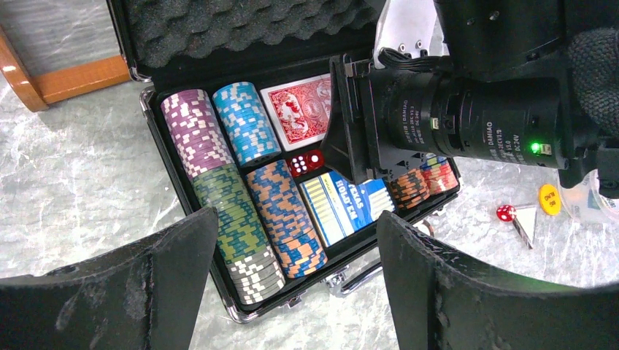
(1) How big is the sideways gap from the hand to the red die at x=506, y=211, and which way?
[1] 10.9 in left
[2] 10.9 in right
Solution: [2]
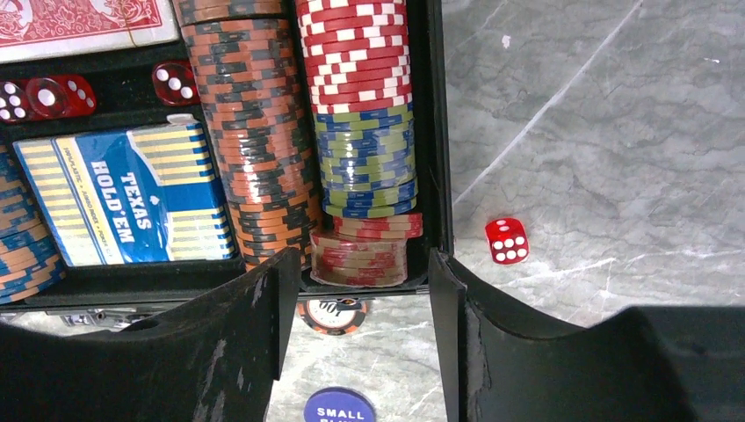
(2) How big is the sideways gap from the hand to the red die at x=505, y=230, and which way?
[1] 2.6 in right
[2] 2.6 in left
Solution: [1]
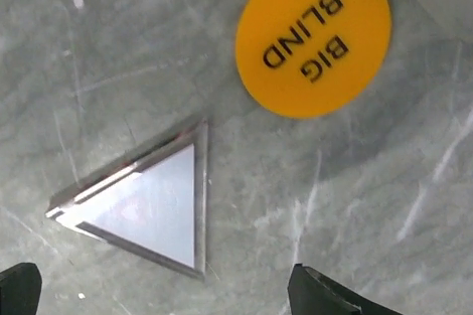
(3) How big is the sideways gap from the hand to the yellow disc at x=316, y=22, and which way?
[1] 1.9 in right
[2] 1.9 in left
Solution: [1]
